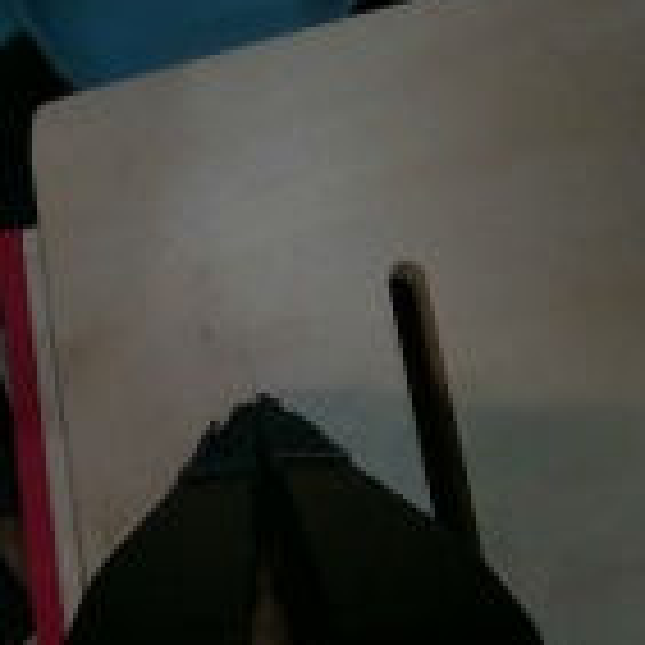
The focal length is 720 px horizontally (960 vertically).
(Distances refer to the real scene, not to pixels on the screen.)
Please give distance of the spot at pixel [89, 349] from the spot at pixel [624, 578]. Roughly is fine. Spell it out.
Four inches
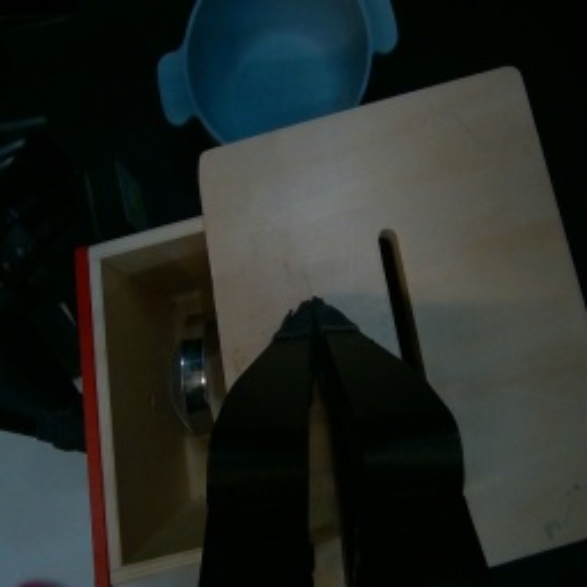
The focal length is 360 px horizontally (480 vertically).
Please give distance of the spot at pixel [544, 193] from the spot at pixel [510, 530]. Roughly is fine. Spell it out.
Four inches
